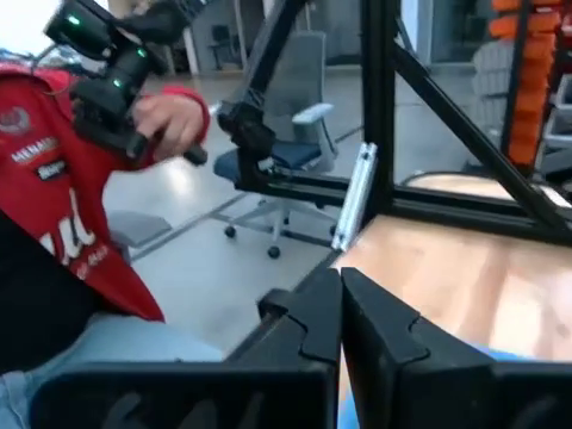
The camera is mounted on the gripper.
Input: Say the depth of pixel (439,30). I need it in m.
Output: 4.54
Input: what depth is the red jacket located at (24,204) at
I need it in m.
Output: 0.50
Input: Depth order question: does pixel (502,148) come after pixel (26,215) going away from the camera?
Output: Yes
Input: Could you estimate how far pixel (477,80) is from the camera? I need it in m.
Output: 2.30
